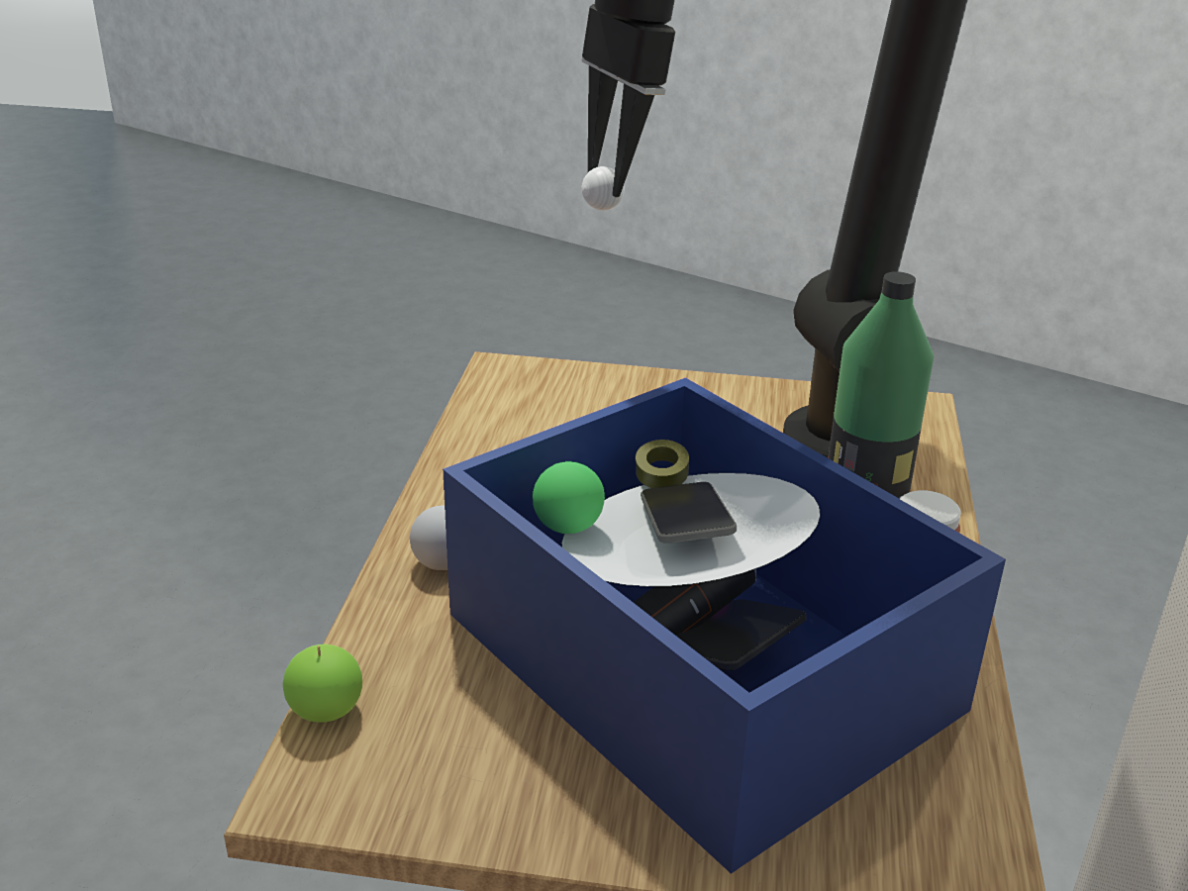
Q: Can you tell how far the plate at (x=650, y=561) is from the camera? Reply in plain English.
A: The estimated depth of the plate at (x=650, y=561) from the camera is 113.0 centimetres.
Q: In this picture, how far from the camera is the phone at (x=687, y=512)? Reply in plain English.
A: The phone at (x=687, y=512) appears at a camera distance of 114.9 centimetres.
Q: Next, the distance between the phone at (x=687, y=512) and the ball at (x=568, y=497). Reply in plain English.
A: The segment joining the phone at (x=687, y=512) and the ball at (x=568, y=497) has a length of 10.9 centimetres.
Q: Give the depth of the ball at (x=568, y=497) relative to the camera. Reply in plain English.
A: The picture puts the ball at (x=568, y=497) at a depth of 113.7 centimetres.
